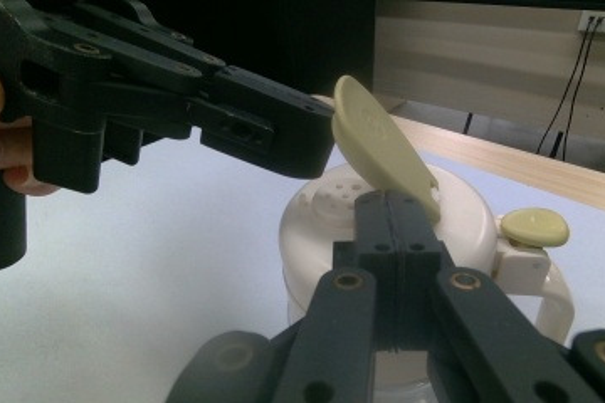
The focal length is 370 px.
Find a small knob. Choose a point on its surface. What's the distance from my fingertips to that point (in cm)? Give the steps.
Where the fingertips would meet: pixel (379, 222), depth ≈ 11.2 cm
Small knob: pixel (535, 227), depth ≈ 12.4 cm
Forward = object depth - fingertip depth = 12.4 - 11.2 = 1.2 cm
Right of the fingertips ≈ 5.4 cm
Down from the fingertips ≈ 0.3 cm
Total distance = √(forward² + right² + down²) = √(1.2² + 5.4² + 0.3²) = 5.5 cm
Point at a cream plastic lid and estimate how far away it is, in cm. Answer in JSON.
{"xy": [378, 153], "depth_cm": 10.4}
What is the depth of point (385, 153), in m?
0.111
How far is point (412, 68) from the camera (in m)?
1.616
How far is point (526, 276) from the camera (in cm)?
12.7
